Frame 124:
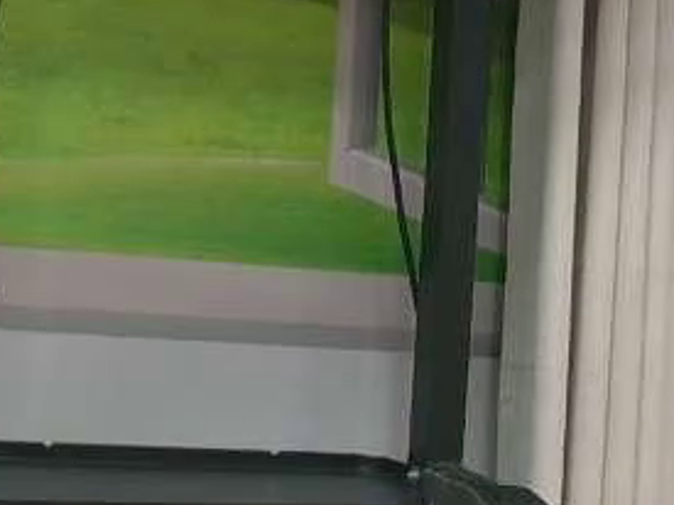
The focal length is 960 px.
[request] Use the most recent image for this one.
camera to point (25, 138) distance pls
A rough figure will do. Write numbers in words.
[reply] ninety-four centimetres
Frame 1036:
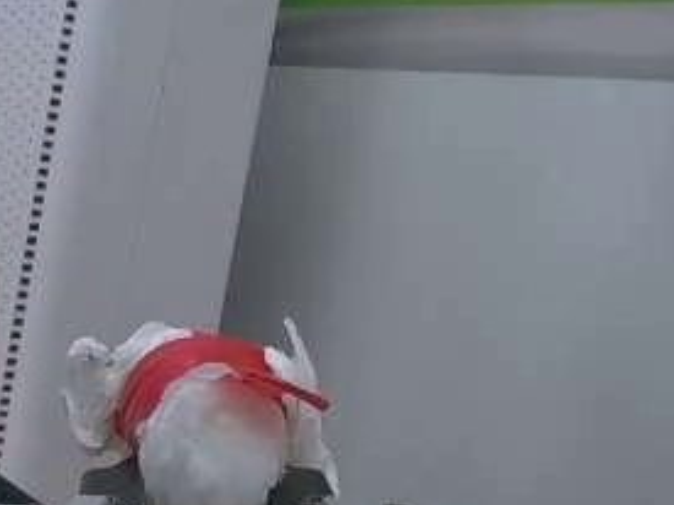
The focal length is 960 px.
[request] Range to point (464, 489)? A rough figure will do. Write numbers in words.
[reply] one hundred twenty-one centimetres
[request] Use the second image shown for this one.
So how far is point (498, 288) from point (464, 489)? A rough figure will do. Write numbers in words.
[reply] twenty-five centimetres
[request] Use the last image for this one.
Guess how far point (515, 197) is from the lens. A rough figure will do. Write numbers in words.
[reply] one hundred twenty centimetres
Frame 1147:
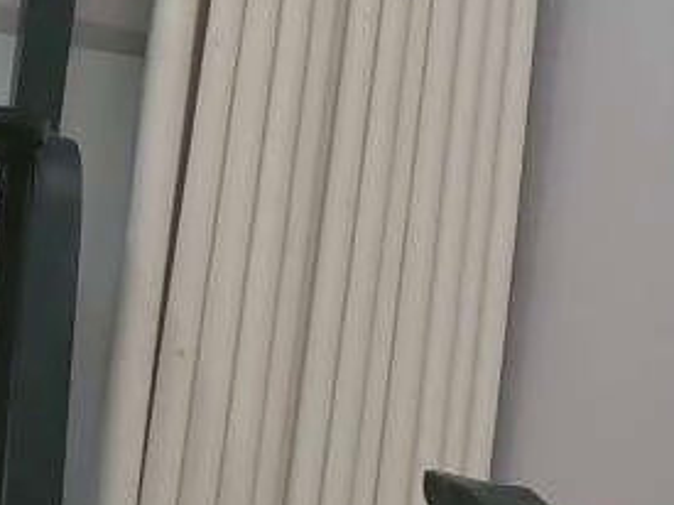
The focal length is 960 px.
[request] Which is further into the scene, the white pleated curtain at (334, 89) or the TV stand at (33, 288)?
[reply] the white pleated curtain
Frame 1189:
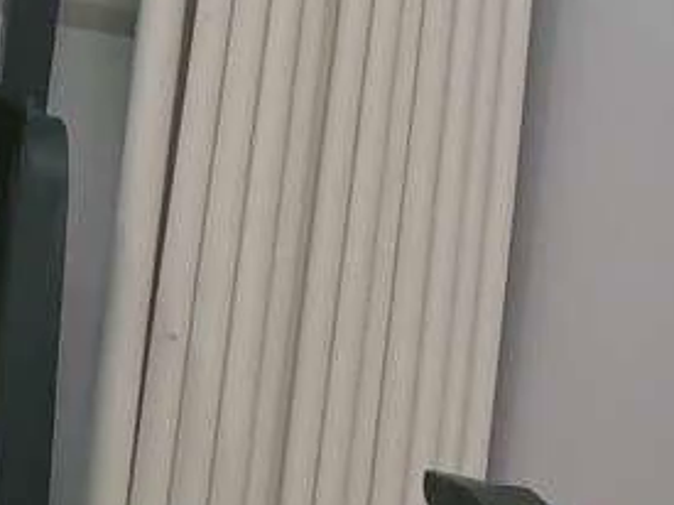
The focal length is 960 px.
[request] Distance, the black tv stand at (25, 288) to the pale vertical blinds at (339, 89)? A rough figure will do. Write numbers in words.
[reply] thirty-five centimetres
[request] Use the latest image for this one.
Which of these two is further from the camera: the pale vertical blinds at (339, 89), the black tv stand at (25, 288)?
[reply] the pale vertical blinds
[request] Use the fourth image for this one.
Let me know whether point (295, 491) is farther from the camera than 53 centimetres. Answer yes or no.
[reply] yes
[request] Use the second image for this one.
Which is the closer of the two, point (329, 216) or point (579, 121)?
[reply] point (579, 121)
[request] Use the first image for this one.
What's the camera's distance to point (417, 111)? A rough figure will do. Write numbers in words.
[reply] one hundred ten centimetres
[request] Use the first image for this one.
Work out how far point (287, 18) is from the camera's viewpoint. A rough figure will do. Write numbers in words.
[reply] one hundred five centimetres
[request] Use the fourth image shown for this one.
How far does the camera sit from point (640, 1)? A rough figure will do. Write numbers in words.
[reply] eighty-seven centimetres
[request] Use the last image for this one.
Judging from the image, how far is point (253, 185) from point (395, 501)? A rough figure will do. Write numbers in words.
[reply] thirty-two centimetres
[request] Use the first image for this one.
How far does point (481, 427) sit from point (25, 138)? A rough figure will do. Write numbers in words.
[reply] fifty-nine centimetres
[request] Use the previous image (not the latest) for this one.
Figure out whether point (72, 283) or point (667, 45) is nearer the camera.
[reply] point (72, 283)
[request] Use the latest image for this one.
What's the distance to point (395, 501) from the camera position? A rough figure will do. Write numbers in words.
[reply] eighty-nine centimetres
